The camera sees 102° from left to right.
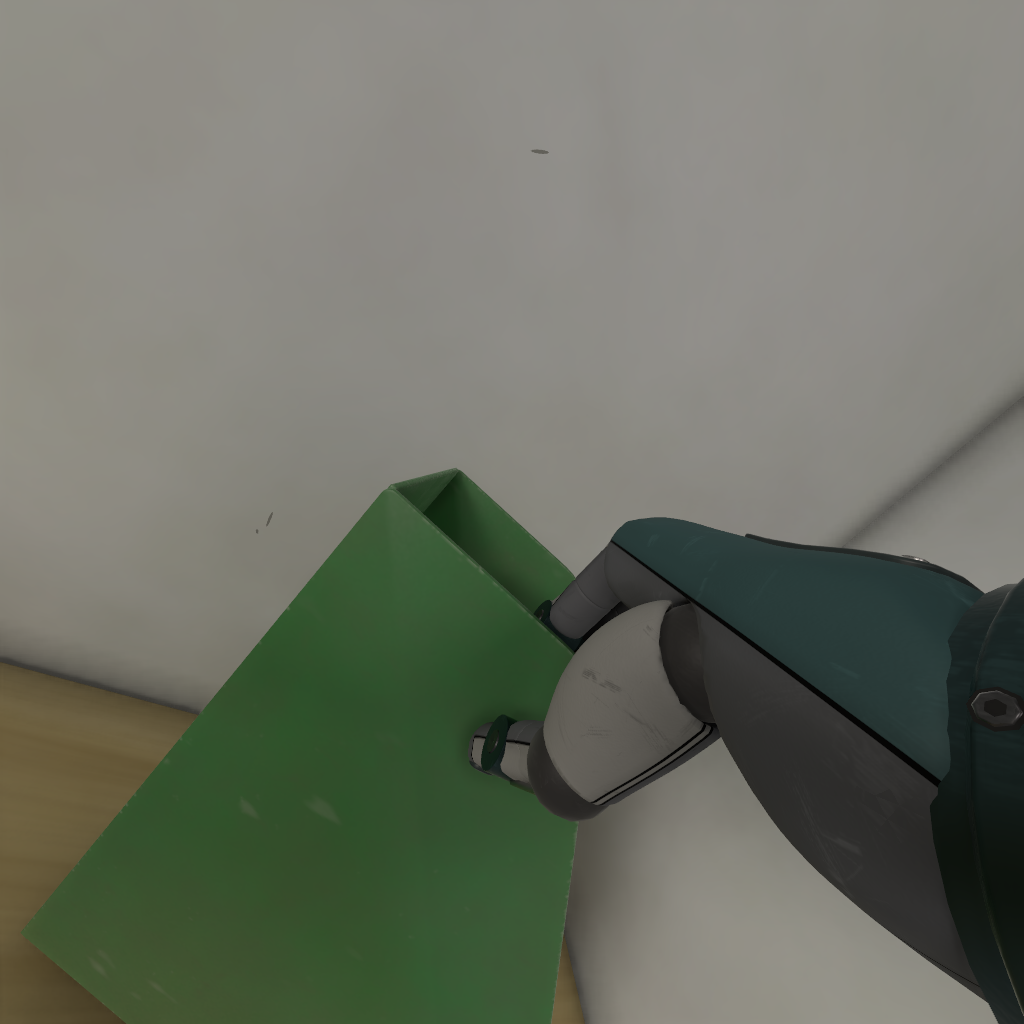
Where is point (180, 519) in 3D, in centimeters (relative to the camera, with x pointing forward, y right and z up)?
(29.3, -23.4, -0.5)

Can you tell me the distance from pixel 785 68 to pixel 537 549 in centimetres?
31.7

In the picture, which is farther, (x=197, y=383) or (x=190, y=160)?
(x=197, y=383)

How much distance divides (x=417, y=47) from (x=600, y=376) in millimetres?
200

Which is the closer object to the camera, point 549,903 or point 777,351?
point 549,903

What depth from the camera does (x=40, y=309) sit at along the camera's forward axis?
22.5cm

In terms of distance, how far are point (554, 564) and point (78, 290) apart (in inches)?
11.79

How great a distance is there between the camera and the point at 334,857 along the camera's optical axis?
175mm

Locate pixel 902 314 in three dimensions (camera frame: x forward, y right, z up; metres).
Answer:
(0.335, 0.316, 0.160)

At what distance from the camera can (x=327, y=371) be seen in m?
0.268

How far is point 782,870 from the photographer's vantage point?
1.172 feet

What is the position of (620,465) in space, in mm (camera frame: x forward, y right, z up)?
(347, 91, 39)

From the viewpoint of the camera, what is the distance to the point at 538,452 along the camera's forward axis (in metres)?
0.326

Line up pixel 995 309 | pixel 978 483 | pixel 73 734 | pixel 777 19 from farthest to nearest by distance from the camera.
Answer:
pixel 978 483 > pixel 995 309 > pixel 73 734 > pixel 777 19

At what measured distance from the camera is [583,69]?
0.225 meters

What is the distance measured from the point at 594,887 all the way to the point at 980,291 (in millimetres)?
677

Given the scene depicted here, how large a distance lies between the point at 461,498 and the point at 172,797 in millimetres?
186

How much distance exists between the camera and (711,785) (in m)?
0.429

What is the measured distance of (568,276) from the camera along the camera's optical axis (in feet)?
0.889

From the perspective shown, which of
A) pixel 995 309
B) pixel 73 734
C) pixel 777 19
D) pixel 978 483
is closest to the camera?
pixel 777 19

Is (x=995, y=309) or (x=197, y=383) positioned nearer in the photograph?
(x=197, y=383)

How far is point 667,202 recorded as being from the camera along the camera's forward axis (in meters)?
0.263

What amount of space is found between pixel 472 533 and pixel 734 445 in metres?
0.259
